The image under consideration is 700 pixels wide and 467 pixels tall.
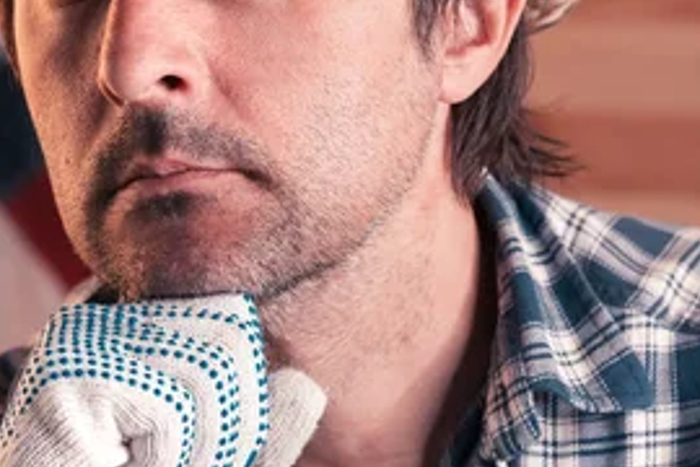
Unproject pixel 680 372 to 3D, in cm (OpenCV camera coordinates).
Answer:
(25, 10, 147)

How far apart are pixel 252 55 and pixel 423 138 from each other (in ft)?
0.58

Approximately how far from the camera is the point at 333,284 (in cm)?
141

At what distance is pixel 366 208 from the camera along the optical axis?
1.38m

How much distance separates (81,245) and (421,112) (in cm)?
27

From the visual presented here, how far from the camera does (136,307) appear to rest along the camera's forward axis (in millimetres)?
1311

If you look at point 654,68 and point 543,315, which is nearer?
point 543,315

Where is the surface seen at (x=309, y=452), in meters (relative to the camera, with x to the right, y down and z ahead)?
(-0.03, 0.17, 1.53)

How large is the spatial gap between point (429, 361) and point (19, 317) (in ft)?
3.52

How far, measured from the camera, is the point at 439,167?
1.54m

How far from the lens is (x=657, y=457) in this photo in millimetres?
1440

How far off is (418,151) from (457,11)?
13cm

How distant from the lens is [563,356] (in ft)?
4.81

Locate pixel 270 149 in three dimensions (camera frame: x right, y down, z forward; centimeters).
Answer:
(-5, -6, 132)

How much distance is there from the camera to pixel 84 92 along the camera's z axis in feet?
4.44

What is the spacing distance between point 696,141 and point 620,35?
0.58 ft

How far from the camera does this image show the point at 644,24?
261 centimetres

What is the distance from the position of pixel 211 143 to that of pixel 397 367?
0.28 m

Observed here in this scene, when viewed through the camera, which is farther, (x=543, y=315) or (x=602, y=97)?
(x=602, y=97)

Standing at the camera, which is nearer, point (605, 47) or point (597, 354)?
point (597, 354)

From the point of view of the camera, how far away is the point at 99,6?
1361mm
